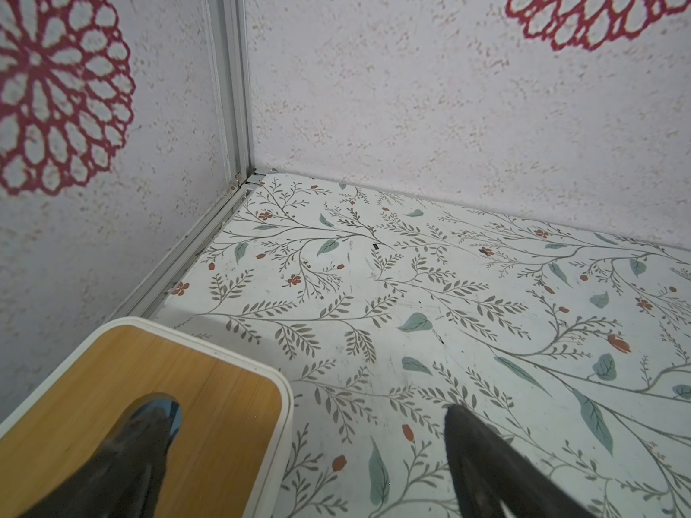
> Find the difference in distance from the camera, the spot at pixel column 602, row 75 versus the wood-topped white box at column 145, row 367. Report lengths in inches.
roughly 8 in
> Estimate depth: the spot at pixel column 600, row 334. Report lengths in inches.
roughly 11 in
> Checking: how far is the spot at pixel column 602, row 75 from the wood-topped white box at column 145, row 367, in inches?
roughly 20 in
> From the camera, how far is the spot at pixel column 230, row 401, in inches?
roughly 6 in
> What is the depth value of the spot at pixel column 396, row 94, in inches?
roughly 15 in
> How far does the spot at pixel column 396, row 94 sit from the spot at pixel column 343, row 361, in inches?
roughly 13 in
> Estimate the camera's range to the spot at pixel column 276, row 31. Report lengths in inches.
roughly 14 in
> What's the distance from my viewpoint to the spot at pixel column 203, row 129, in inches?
roughly 14 in
